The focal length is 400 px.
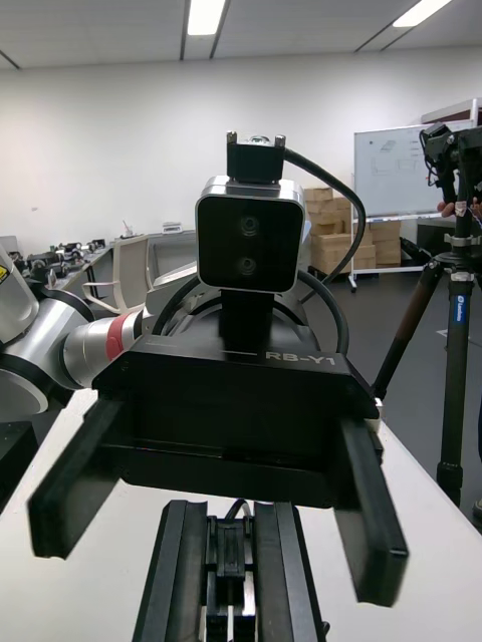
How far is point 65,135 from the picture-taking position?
14.156ft

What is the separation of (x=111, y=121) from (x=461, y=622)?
491.8 centimetres

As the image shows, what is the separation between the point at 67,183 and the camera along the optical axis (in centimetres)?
442.0

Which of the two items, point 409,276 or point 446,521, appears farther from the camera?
point 409,276

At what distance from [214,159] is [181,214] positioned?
720 millimetres

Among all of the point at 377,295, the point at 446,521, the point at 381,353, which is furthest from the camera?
the point at 377,295

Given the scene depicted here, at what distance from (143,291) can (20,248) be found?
2372 millimetres

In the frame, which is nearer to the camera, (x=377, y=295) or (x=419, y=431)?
(x=419, y=431)

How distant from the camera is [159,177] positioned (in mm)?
4490

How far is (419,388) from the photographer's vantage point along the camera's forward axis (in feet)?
8.207

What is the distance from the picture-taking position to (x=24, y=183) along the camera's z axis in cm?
438.7

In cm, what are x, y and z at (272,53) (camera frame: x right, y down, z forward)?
(41.4, -299.7, 435.3)

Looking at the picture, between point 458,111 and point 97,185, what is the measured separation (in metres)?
4.211

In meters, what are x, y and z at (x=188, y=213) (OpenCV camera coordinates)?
(-0.551, -1.277, 4.616)

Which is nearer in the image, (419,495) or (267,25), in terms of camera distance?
(419,495)

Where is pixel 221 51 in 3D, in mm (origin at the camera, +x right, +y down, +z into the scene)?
(-151, -2929, 4222)

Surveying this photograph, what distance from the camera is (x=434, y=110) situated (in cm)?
463.6

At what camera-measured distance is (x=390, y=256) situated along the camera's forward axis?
485.3 centimetres

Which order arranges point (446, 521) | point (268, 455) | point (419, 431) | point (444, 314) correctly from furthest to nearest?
point (444, 314) → point (419, 431) → point (446, 521) → point (268, 455)

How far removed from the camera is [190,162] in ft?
14.706

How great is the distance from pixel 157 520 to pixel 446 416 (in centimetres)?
65.2

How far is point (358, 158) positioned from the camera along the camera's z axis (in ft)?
13.951

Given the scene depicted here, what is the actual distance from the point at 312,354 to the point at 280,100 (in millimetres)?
4974
